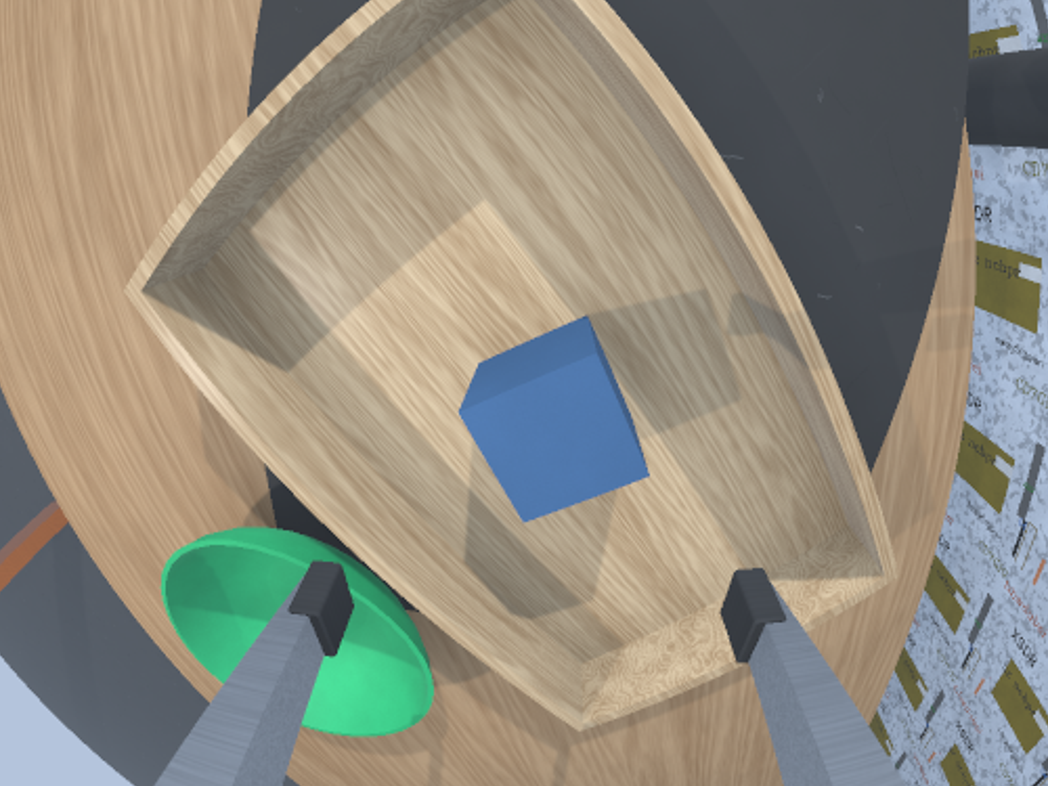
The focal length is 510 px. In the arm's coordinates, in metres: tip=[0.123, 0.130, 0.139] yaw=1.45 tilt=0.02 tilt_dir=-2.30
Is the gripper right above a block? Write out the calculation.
Block: pixel (554, 422)
Spot straight below the gripper: (544, 434)
Error right in the picture ≈ 0.002 m
Error up in the picture ≈ 0.004 m
Picture right, in the arm's axes = (cos(yaw), sin(yaw)) = (cos(1.45), sin(1.45)) = (0.121, 0.993)
Picture up, in the arm's axes = (-sin(yaw), cos(yaw)) = (-0.993, 0.121)
Move = error right * picture right + error up * picture up = 0.002 * (0.121, 0.993) + 0.004 * (-0.993, 0.121) = (-0.004, 0.002) m
New position = tip + move = (0.123, 0.130) + (-0.004, 0.002) = (0.119, 0.132) m
Distance to move = sqrt((-0.004)^2 + 0.002^2) = 0.004 m
Lined up (within 0.02 m)? 0.004 < 0.02, so yes
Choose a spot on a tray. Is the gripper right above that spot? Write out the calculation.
Tray: pixel (476, 248)
Spot straight below the gripper: (544, 434)
Error right in the picture ≈ -0.026 m
Error up in the picture ≈ 0.050 m
Picture right, in the arm's axes = (cos(yaw), sin(yaw)) = (cos(1.45), sin(1.45)) = (0.121, 0.993)
Picture up, in the arm's axes = (-sin(yaw), cos(yaw)) = (-0.993, 0.121)
Move = error right * picture right + error up * picture up = -0.026 * (0.121, 0.993) + 0.050 * (-0.993, 0.121) = (-0.053, -0.020) m
New position = tip + move = (0.123, 0.130) + (-0.053, -0.020) = (0.070, 0.110) m
Distance to move = sqrt((-0.053)^2 + (-0.020)^2) = 0.057 m
Lined up (within 0.02 m)? 0.057 >= 0.02, so no
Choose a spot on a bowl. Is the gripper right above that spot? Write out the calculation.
Bowl: pixel (254, 585)
Spot straight below the gripper: (544, 434)
Error right in the picture ≈ -0.165 m
Error up in the picture ≈ -0.126 m
Picture right, in the arm's axes = (cos(yaw), sin(yaw)) = (cos(1.45), sin(1.45)) = (0.121, 0.993)
Picture up, in the arm's axes = (-sin(yaw), cos(yaw)) = (-0.993, 0.121)
Move = error right * picture right + error up * picture up = -0.165 * (0.121, 0.993) + (-0.126) * (-0.993, 0.121) = (0.105, -0.179) m
New position = tip + move = (0.123, 0.130) + (0.105, -0.179) = (0.228, -0.049) m
Distance to move = sqrt(0.105^2 + (-0.179)^2) = 0.208 m
Lined up (within 0.02 m)? 0.208 >= 0.02, so no
